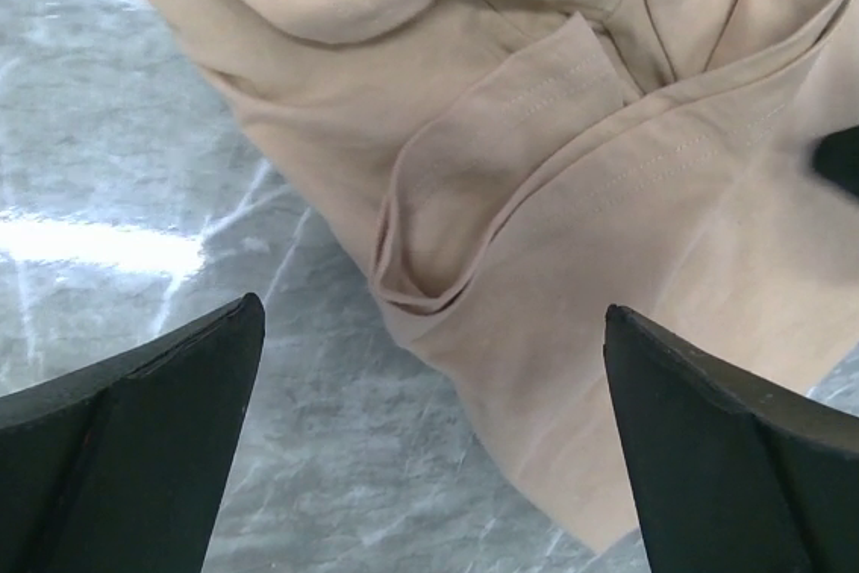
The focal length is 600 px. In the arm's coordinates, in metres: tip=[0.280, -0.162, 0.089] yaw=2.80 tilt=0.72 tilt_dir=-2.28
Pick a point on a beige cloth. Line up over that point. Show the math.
Beige cloth: at (546, 96)
Going straight down, the gripper lands at: (392, 266)
Error right in the image ≈ 0.055 m
Error up in the image ≈ 0.055 m
Image right, in the arm's axes = (cos(yaw), sin(yaw)) = (cos(2.80), sin(2.80)) = (-0.942, 0.335)
Image up, in the arm's axes = (-sin(yaw), cos(yaw)) = (-0.335, -0.942)
Move = error right × image right + error up × image up = 0.055 × (-0.942, 0.335) + 0.055 × (-0.335, -0.942) = (-0.070, -0.033) m
Target = tip + move = (0.280, -0.162) + (-0.070, -0.033) = (0.210, -0.195) m
Distance to move = √((-0.070)² + (-0.033)²) = 0.077 m
Lined up to begin with (within 0.02 m)? 0.077 ≥ 0.02, so no
